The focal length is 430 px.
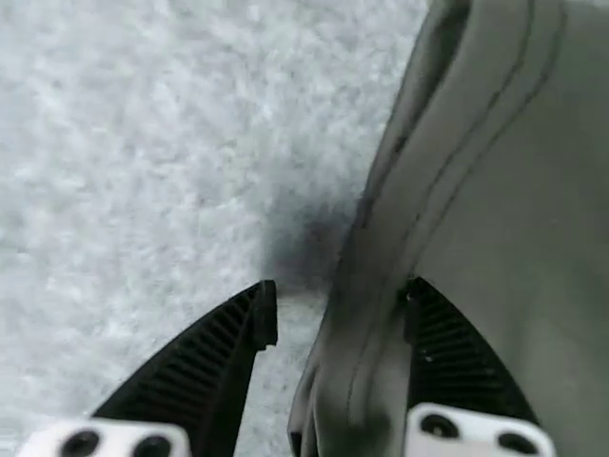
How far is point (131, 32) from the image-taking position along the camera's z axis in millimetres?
94

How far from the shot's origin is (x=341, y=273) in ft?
0.408

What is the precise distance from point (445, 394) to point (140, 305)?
0.089m

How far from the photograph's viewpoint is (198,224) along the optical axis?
11.7cm

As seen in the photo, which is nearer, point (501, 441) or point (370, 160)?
point (501, 441)

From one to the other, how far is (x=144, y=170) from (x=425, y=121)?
70mm

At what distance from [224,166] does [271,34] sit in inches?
1.29

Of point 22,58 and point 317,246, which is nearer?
point 22,58

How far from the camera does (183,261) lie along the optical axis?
0.402ft

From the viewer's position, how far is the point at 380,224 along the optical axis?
0.114 metres

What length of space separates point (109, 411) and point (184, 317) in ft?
0.173

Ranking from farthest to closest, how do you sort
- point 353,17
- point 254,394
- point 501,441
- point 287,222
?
1. point 254,394
2. point 287,222
3. point 353,17
4. point 501,441

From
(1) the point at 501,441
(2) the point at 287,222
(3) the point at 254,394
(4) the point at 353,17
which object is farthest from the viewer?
(3) the point at 254,394

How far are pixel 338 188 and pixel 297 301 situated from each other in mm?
39

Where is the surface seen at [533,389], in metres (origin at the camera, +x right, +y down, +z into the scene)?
(0.076, 0.053, 0.138)

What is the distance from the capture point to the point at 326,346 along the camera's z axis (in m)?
0.132

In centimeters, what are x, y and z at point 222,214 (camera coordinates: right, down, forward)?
(-1.9, -0.2, 11.6)

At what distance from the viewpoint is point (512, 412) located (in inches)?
2.94

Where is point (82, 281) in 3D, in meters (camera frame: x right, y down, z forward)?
(-0.061, 0.017, 0.125)

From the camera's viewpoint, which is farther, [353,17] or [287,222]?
[287,222]

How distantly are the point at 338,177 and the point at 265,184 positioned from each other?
0.019m

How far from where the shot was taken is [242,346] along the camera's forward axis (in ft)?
0.341

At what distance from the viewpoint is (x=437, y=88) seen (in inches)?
3.87
